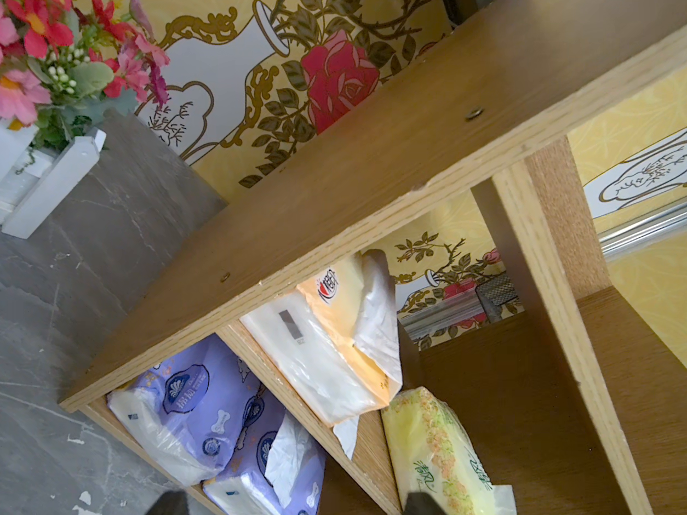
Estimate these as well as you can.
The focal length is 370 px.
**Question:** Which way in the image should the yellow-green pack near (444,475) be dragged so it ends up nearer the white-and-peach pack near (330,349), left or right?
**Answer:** left

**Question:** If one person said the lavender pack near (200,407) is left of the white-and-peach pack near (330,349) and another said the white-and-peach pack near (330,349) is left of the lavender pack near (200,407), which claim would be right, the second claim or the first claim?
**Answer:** the first claim

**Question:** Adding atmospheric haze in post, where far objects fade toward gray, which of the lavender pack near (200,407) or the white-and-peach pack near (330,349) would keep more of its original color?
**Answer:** the white-and-peach pack

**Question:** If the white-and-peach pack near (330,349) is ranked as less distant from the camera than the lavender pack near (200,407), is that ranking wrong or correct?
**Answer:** correct

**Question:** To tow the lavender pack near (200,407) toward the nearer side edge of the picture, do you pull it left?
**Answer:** yes

